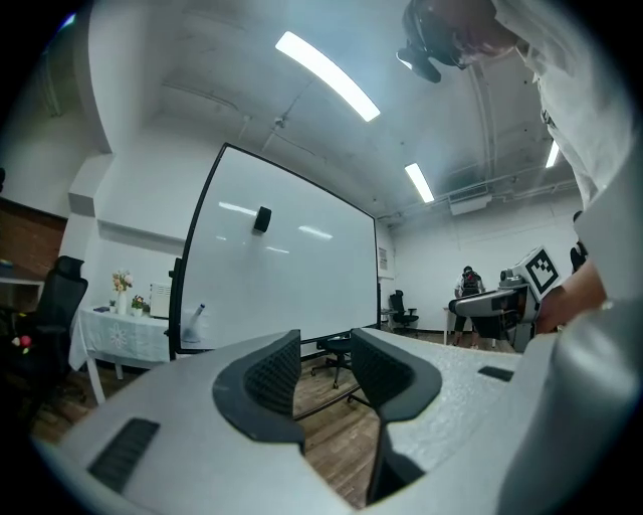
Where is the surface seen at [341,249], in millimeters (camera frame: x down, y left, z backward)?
(-45, -113, -974)

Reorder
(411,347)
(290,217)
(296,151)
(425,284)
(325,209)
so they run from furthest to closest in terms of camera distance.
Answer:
(425,284) → (296,151) → (325,209) → (290,217) → (411,347)

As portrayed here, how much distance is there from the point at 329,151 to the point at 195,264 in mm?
2606

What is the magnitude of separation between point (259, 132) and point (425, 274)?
14.999ft

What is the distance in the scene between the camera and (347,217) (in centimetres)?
106.3

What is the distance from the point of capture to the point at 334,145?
84.43 inches

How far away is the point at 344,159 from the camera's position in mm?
2438

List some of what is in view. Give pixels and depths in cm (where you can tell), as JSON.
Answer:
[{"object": "whiteboard", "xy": [282, 261], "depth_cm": 68.4}, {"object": "office chair", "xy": [338, 347], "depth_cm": 160.6}, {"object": "cloth-covered table", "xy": [126, 333]}]

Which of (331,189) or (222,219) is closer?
(222,219)

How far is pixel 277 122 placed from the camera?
139.0cm

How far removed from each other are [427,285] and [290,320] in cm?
398.9

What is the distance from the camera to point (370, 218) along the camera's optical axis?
1261mm

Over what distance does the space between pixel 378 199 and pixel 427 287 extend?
252.7 cm

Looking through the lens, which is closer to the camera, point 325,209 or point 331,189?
point 325,209

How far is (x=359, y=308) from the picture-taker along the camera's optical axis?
3.280ft

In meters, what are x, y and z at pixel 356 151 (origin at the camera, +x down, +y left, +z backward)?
(-1.799, -0.554, -2.266)

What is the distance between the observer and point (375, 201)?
320.9 centimetres

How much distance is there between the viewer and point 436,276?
10.915ft
